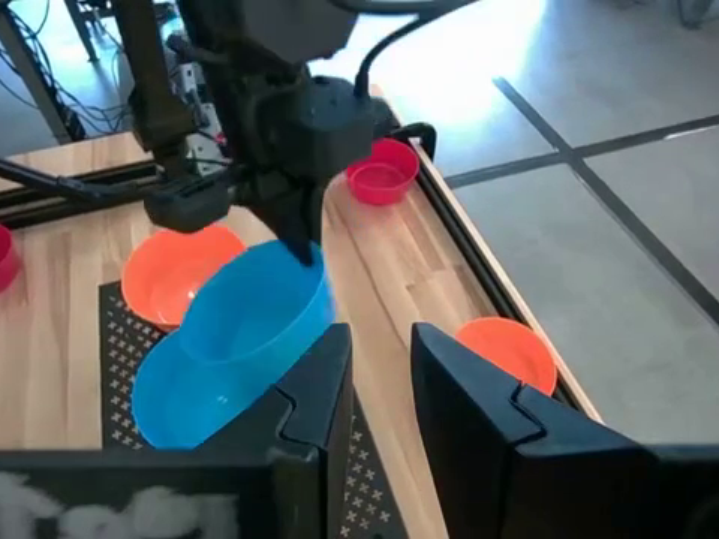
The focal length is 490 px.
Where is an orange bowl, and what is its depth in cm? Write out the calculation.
Location: (499, 339)
Edge pixels: (472, 322), (556, 374)
Size in the image = sqrt((556 - 472)**2 + (374 - 322)**2) = 99 px
Real size ~ 10.7 cm
Depth = focal length * real size / size in the image = 490 * 10.7 / 99 = 53.0 cm
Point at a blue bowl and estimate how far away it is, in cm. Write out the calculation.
Location: (259, 316)
Edge pixels: (142, 431), (320, 253)
Size in the image = sqrt((320 - 142)**2 + (431 - 253)**2) = 252 px
Real size ~ 19.8 cm
Depth = focal length * real size / size in the image = 490 * 19.8 / 252 = 38.5 cm
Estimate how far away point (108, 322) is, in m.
0.48
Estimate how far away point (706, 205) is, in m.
1.91
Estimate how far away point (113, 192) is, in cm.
75.3
